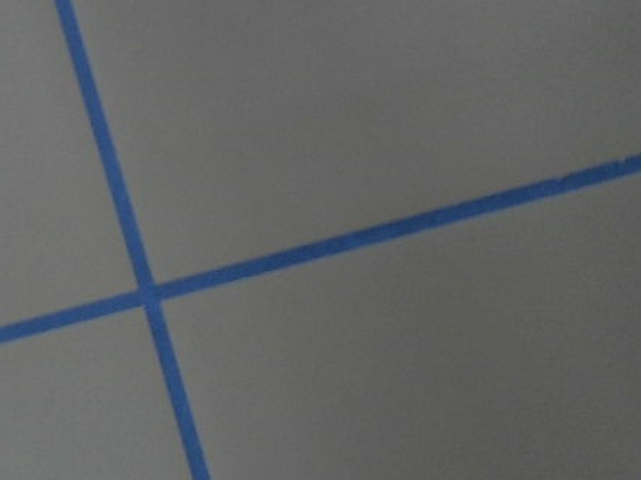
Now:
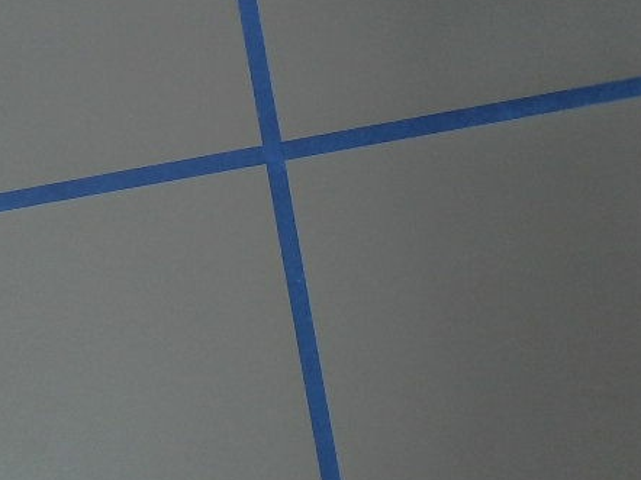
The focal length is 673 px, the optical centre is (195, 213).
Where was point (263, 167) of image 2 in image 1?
[141, 308]
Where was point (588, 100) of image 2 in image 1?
[424, 226]
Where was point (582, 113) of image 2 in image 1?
[420, 238]
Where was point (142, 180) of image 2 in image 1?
[35, 329]
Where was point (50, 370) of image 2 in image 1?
out of view
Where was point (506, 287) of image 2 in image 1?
[370, 403]
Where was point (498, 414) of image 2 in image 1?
out of view
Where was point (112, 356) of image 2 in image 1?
out of view
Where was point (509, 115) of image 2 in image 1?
[355, 245]
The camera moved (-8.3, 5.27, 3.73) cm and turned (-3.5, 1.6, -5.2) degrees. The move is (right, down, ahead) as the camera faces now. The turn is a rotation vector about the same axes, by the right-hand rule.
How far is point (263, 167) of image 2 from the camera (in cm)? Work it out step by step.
Same point in image 1: (141, 308)
Lens distortion: small
With the camera's turn undone = (141, 308) rotated by (3.5, -1.6, 5.2) degrees = (116, 261)
Shift in x = 116 - 263 = -147 px
Pixels from centre = 116 - 195 = -79 px
Depth = (focal length * move right - pixels from centre * move ahead) / shift = (673 * (-8.3) - (-79) * 3.73) / (-147) = (-5585.9 - (-294.67)) / (-147) = -5291.23 / (-147) = 36.0 cm
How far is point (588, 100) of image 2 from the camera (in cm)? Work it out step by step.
Same point in image 1: (424, 226)
Lens distortion: small
With the camera's turn undone = (424, 226) rotated by (3.5, -1.6, 5.2) degrees = (403, 205)
Shift in x = 403 - 588 = -185 px
Pixels from centre = 403 - 195 = 208 px
Depth = (focal length * move right - pixels from centre * move ahead) / shift = (673 * (-8.3) - 208 * 3.73) / (-185) = (-5585.9 - 775.84) / (-185) = -6361.74 / (-185) = 34.4 cm
